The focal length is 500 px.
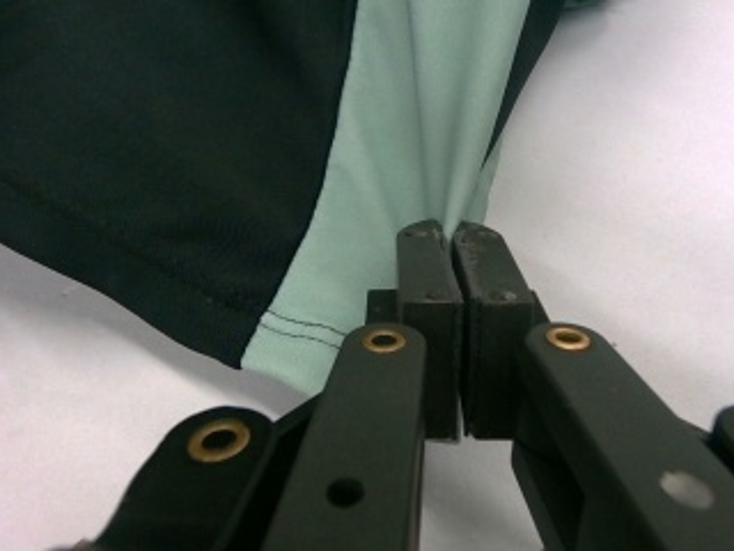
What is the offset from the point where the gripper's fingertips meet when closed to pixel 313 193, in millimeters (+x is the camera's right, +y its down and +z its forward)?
(-32, -27, 15)

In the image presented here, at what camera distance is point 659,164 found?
0.133 m

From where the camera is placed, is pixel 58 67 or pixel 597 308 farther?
pixel 58 67

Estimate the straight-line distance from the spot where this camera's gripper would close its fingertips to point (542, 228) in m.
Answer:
0.036

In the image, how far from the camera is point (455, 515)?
0.315 feet

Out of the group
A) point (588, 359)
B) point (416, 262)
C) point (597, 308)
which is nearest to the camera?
point (588, 359)

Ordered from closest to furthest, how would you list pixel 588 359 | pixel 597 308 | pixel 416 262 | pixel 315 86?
1. pixel 588 359
2. pixel 416 262
3. pixel 597 308
4. pixel 315 86

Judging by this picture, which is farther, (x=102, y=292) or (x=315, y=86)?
(x=315, y=86)

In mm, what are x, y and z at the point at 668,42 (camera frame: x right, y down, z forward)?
(101, -78, 158)

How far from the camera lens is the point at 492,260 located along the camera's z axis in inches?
3.54

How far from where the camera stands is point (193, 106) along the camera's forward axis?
0.141 meters

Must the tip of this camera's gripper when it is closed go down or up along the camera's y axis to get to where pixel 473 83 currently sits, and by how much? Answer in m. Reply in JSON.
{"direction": "up", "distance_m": 0.050}

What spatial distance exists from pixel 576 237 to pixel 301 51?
0.092 meters

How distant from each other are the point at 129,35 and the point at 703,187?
169 mm

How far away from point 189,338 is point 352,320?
34mm

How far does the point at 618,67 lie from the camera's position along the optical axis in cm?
15.4

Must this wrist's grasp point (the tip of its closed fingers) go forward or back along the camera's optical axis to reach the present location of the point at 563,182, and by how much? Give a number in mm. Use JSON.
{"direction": "forward", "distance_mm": 22}

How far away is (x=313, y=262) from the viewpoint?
11.6 cm

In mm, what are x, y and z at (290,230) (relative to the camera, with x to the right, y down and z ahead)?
(-18, -11, 121)

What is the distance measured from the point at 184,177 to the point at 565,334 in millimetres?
98

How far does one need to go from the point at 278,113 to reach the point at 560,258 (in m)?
0.085

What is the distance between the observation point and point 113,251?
0.379ft

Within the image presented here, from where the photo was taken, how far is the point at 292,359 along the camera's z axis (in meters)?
0.104

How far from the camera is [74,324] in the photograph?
0.131 m

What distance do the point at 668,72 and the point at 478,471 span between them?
0.138m

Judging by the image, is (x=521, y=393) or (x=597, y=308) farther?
(x=597, y=308)

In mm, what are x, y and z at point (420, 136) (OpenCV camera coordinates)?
(13, -34, 120)
